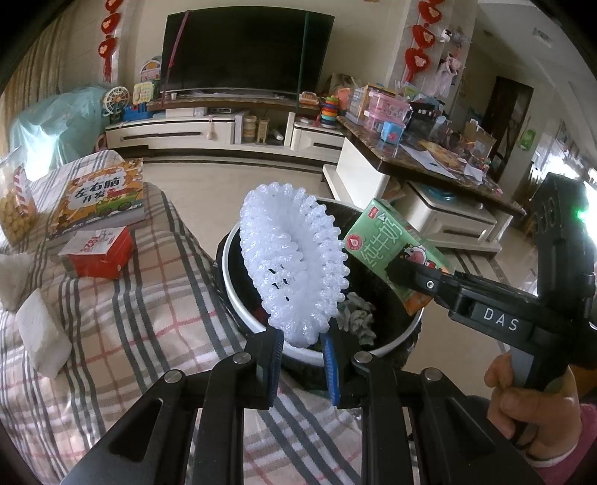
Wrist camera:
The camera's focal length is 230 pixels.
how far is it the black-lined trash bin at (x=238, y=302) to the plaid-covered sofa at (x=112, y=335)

0.119 m

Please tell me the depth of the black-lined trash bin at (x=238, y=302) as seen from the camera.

0.165 m

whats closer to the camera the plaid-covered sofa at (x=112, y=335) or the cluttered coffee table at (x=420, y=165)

The plaid-covered sofa

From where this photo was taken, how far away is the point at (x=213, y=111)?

1.304 m

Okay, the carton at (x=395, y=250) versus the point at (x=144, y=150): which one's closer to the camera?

The carton at (x=395, y=250)

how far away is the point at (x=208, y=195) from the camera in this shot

1.192 m

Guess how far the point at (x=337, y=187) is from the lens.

1.190 m

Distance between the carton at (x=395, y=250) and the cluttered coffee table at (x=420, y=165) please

0.803 m

